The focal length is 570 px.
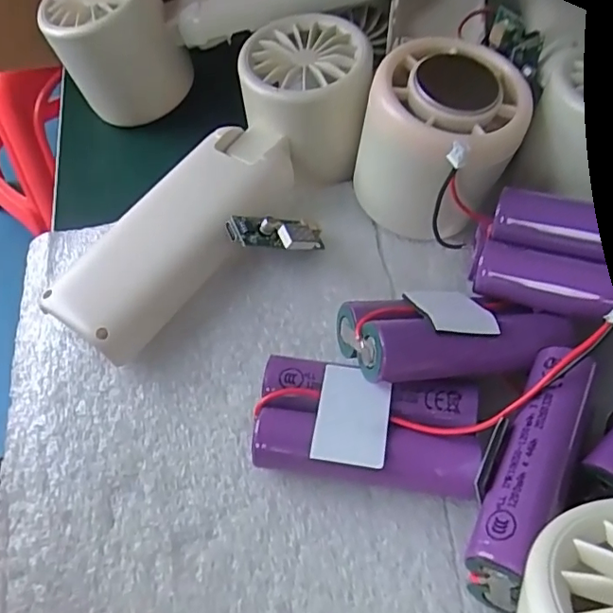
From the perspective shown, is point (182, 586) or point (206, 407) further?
point (206, 407)

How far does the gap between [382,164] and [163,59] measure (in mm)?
128

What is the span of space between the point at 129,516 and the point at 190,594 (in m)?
0.03

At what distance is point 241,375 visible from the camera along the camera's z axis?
19.7cm

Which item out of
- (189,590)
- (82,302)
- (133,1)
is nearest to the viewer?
(189,590)

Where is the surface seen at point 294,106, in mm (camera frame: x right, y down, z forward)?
(-5, -78, 222)

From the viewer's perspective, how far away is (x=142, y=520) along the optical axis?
16.6 cm

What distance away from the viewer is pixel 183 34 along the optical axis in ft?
0.87

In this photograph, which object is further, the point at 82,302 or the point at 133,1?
the point at 133,1

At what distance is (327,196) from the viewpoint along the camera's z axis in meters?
0.24

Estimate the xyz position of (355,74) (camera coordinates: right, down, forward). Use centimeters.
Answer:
(1.9, -9.2, 22.6)

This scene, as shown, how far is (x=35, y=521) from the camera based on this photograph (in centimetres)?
16.8

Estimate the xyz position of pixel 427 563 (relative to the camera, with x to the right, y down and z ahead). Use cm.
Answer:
(3.4, 7.2, 16.1)

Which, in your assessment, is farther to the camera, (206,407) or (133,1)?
(133,1)

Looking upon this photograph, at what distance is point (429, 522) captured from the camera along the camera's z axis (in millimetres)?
167

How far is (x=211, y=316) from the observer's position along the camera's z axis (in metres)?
0.21

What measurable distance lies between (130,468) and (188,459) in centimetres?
1.8

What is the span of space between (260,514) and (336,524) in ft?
0.07

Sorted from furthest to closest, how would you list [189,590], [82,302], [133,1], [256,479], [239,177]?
1. [133,1]
2. [239,177]
3. [82,302]
4. [256,479]
5. [189,590]

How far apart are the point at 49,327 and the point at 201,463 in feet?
0.26

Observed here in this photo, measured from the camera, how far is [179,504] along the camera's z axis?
0.17 m

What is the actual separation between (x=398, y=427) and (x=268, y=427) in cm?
3.9

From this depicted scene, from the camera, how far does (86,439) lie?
0.597ft
